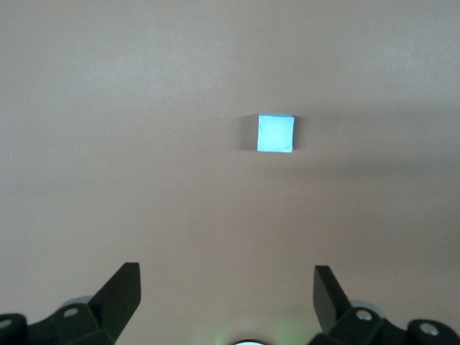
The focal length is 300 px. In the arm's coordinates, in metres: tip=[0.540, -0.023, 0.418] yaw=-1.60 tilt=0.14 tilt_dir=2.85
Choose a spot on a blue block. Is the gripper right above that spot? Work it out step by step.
Blue block: at (275, 133)
Going straight down, the gripper lands at: (248, 154)
Offset right in the picture ~ 0.048 m
Offset up in the picture ~ 0.045 m
Picture right, in the arm's axes = (cos(yaw), sin(yaw)) = (cos(-1.60), sin(-1.60)) = (-0.029, -1.000)
Picture up, in the arm's axes = (-sin(yaw), cos(yaw)) = (1.000, -0.029)
Move = offset right * picture right + offset up * picture up = 0.048 * (-0.029, -1.000) + 0.045 * (1.000, -0.029) = (0.044, -0.049) m
Target = tip + move = (0.540, -0.023) + (0.044, -0.049) = (0.584, -0.072) m
Length of the move = sqrt(0.044**2 + (-0.049)**2) = 0.066 m
Lined up (within 0.02 m)? 0.066 >= 0.02, so no
